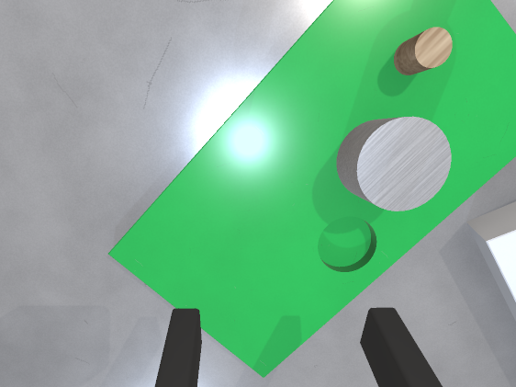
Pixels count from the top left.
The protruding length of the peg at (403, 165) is 0.027 m.
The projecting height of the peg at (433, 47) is 0.018 m.
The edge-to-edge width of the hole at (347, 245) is 0.031 m.
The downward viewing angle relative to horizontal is 79°.
